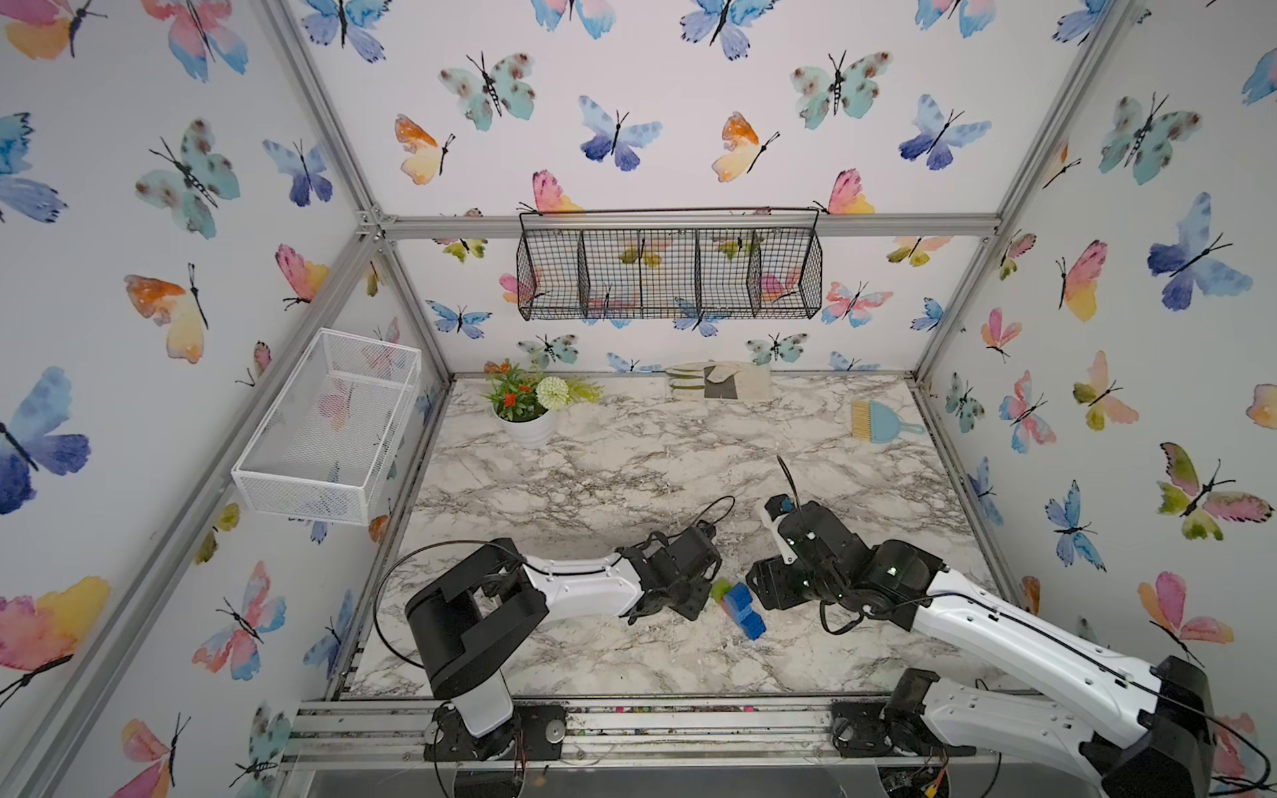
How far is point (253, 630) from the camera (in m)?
0.700
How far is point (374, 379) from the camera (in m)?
0.830
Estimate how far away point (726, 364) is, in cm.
124.2
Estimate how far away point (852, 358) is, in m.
1.244
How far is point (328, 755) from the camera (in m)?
0.742
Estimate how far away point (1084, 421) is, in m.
0.786
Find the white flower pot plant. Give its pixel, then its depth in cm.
(525, 402), 98.7 cm
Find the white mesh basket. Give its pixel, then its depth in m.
(338, 417), 0.894 m
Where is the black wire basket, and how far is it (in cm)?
(605, 263), 99.2 cm
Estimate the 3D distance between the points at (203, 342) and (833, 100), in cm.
97.8
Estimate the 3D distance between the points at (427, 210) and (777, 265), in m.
0.679
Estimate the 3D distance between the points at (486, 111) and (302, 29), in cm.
26.3
